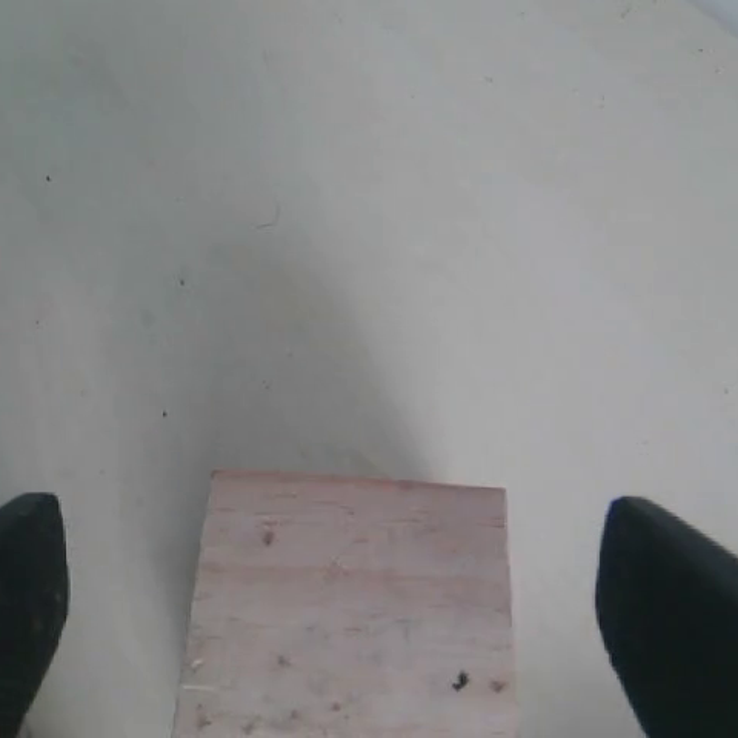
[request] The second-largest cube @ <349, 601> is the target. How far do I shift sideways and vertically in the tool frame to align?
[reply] right by 0.2 in, down by 0.9 in
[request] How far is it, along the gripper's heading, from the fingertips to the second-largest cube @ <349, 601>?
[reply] 0.5 in
